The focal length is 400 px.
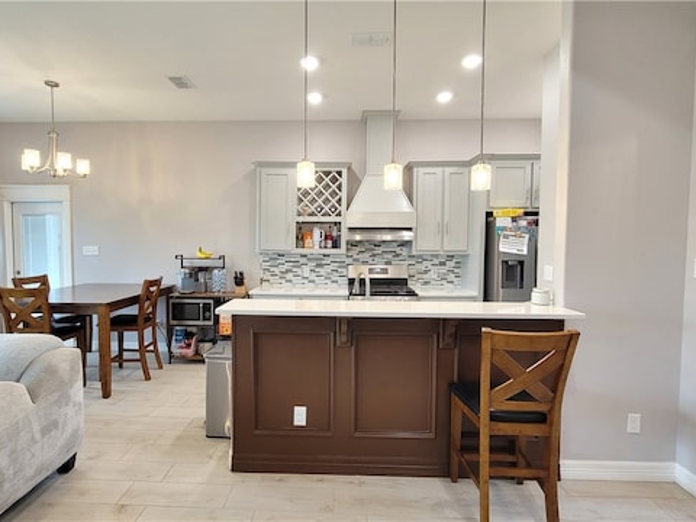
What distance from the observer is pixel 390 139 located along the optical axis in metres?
4.62

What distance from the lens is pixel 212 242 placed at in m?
4.97

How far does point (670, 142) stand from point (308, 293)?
3.39 m

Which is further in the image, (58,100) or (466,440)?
(58,100)

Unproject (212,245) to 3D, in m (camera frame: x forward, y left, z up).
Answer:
(4.97, 1.73, 0.19)

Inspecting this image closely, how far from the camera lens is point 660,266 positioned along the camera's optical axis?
2.37 meters

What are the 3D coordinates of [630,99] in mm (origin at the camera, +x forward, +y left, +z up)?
(2357, -1619, 933)

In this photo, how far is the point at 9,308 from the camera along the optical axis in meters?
3.32

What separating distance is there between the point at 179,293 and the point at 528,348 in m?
3.96

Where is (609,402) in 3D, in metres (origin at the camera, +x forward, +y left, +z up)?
(2.41, -1.54, -0.83)

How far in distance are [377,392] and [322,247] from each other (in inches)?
98.3

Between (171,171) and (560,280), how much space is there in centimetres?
448

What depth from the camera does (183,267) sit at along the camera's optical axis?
4.82m

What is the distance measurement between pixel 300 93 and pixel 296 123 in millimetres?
900

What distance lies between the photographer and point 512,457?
2175 mm

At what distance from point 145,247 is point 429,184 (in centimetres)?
360

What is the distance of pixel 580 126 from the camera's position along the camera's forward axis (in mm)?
2374

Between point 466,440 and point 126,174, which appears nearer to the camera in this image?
point 466,440

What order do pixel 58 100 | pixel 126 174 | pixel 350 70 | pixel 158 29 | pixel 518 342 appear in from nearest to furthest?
1. pixel 518 342
2. pixel 158 29
3. pixel 350 70
4. pixel 58 100
5. pixel 126 174

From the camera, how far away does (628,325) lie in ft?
7.84

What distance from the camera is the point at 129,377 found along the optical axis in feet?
13.1

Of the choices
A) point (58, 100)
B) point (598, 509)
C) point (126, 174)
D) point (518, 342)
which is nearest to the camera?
point (518, 342)

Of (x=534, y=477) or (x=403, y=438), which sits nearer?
(x=534, y=477)
